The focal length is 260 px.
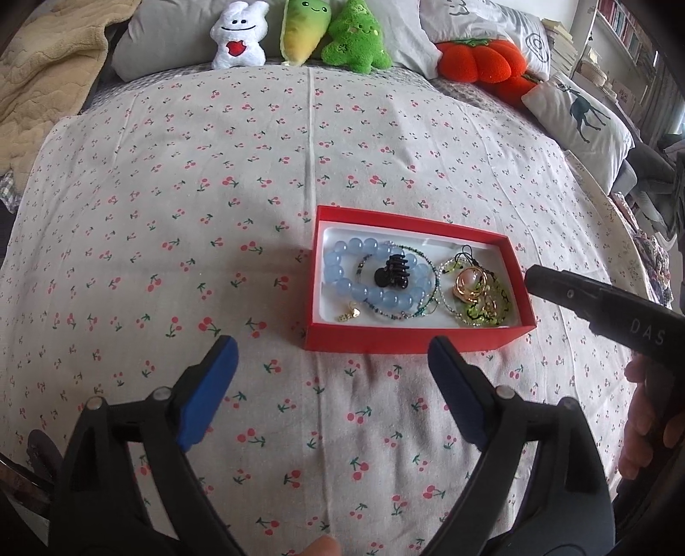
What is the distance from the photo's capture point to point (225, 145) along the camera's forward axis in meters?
0.279

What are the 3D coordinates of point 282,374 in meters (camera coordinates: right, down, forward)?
(-0.034, 0.072, 0.170)

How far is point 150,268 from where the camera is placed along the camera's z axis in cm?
19.0

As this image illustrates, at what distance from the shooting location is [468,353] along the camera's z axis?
0.651 ft

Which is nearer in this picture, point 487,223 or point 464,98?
point 487,223

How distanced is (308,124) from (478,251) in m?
0.259

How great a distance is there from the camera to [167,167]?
249 mm

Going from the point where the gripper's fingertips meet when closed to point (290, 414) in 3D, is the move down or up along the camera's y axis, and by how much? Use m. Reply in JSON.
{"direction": "down", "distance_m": 0.063}

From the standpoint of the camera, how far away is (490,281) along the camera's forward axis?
19.6cm

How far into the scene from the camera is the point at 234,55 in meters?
0.370

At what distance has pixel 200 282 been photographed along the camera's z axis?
19.2 centimetres

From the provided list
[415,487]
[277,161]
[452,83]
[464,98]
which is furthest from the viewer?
[452,83]

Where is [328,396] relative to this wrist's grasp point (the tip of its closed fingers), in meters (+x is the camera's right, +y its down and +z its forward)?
(-0.002, 0.053, 0.037)

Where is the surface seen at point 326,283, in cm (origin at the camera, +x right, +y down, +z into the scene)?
(-0.3, 0.9, 17.2)

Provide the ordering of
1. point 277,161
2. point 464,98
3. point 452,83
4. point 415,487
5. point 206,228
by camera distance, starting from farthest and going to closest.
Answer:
point 452,83 > point 464,98 > point 277,161 > point 206,228 > point 415,487

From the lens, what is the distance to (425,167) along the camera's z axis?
311 mm

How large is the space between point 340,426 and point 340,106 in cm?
37.8

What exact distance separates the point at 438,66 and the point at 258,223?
29.94 inches

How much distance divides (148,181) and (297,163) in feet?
0.581

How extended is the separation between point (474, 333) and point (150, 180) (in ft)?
1.135

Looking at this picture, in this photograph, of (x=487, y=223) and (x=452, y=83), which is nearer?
(x=487, y=223)

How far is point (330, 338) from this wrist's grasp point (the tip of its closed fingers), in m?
0.030

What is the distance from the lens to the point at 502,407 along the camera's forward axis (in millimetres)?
57

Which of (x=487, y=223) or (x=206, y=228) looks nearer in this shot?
(x=206, y=228)

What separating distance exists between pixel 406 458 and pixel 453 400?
0.117 m

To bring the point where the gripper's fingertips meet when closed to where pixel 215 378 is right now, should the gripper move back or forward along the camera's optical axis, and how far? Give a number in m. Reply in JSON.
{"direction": "back", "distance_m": 0.053}

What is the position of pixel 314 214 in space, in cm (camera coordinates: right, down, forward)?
(-1.6, -5.2, 24.4)
